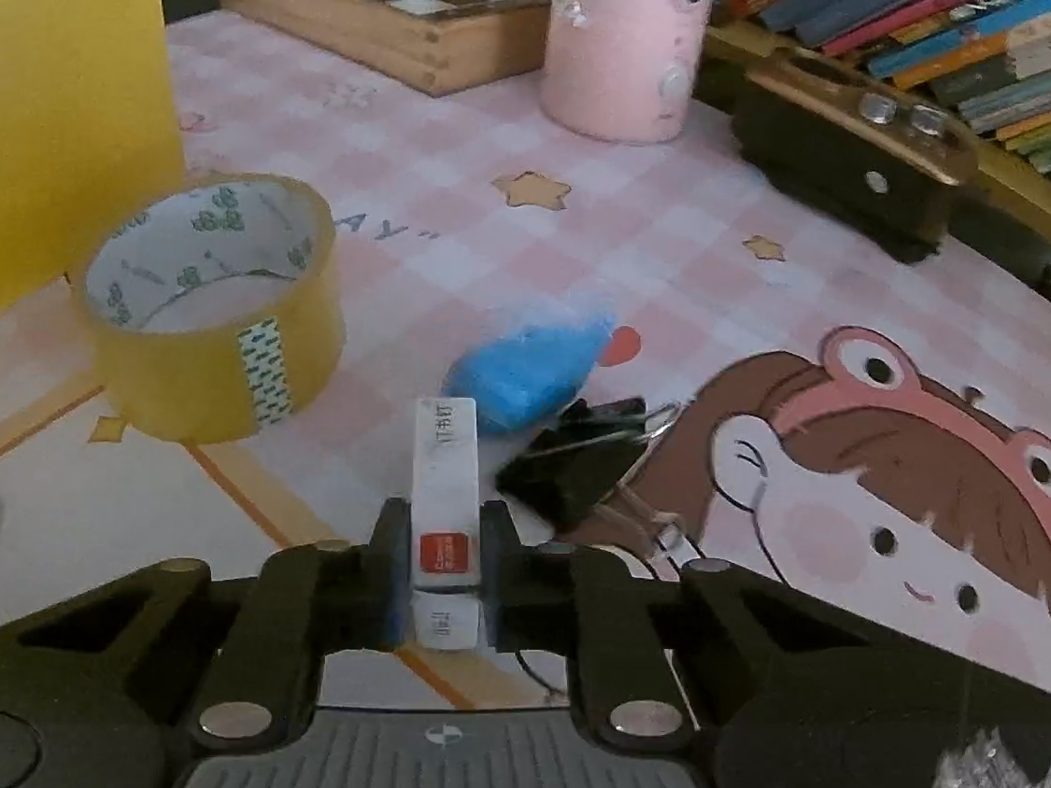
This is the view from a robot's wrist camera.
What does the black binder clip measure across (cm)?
2.4 centimetres
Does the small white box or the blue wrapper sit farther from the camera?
the blue wrapper
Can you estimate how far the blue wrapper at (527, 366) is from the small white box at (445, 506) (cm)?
6.9 centimetres
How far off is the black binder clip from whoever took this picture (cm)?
18.1 centimetres
